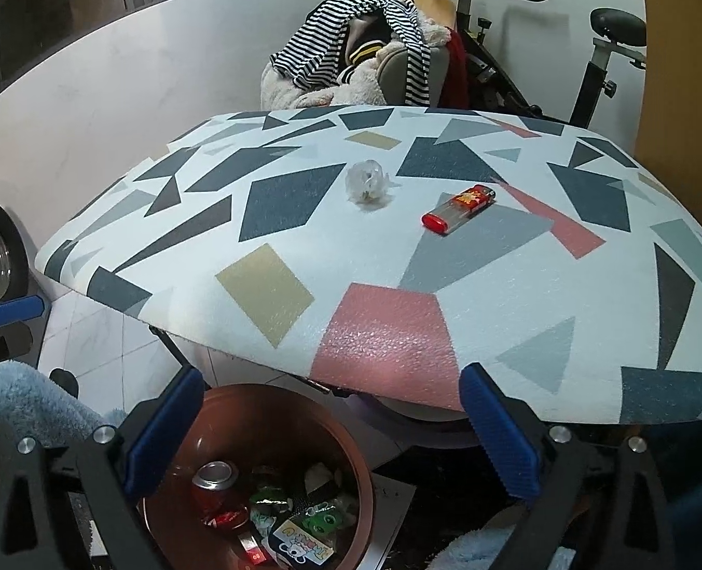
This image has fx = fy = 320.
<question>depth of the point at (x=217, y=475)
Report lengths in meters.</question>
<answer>Around 0.331 m.</answer>
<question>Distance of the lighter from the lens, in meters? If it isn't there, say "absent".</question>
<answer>Around 0.248 m.</answer>
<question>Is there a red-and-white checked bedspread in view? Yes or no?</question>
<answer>no</answer>
